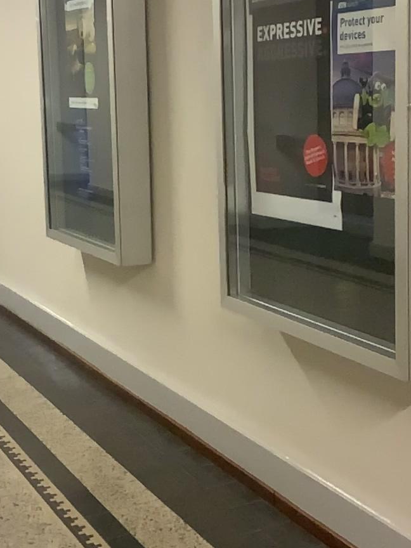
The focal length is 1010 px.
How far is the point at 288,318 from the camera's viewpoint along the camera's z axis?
11.4 ft

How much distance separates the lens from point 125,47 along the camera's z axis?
4.48 meters

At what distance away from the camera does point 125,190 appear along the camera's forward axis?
184 inches

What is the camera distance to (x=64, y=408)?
4.94m

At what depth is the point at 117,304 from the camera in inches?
195

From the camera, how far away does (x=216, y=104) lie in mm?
3654

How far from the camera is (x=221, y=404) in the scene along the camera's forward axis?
407 centimetres

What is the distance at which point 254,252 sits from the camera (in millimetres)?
3623

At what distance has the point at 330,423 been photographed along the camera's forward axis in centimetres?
341

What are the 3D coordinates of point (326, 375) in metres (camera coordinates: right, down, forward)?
(0.40, 0.34, 3.42)
